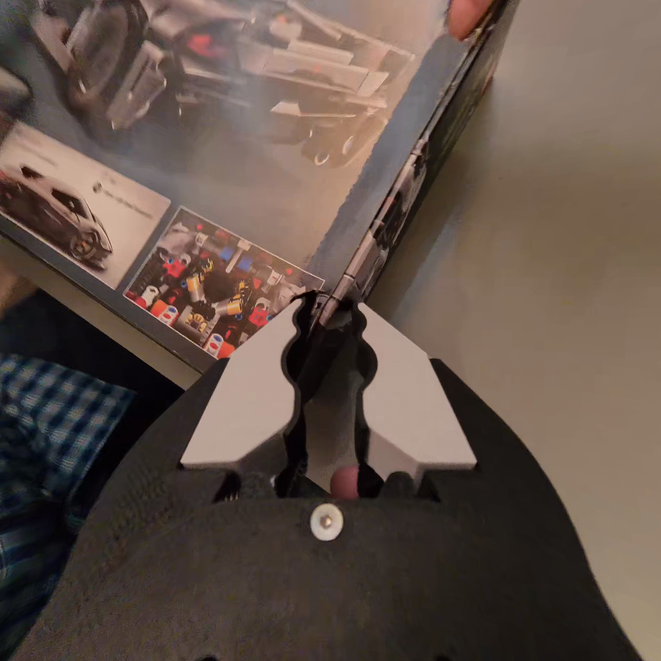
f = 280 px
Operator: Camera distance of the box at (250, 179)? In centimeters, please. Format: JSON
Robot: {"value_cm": 15}
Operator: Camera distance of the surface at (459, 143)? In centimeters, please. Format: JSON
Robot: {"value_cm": 19}
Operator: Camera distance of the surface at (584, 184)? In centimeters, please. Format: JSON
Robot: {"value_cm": 17}
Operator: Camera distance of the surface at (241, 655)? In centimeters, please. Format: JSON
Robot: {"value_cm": 4}
